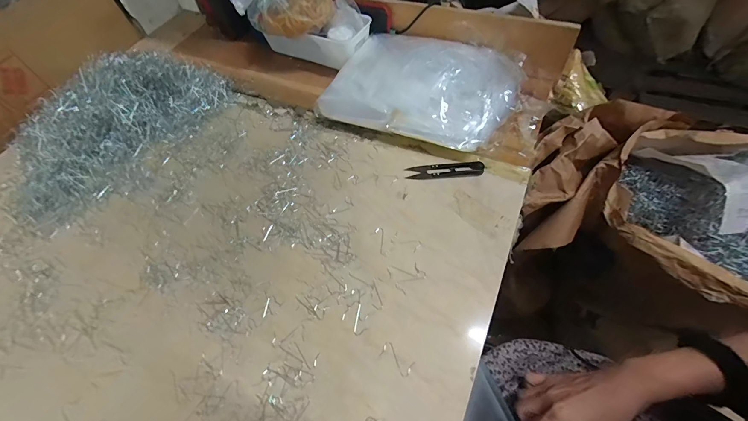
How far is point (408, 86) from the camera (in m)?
0.468
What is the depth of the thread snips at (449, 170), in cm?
44.0
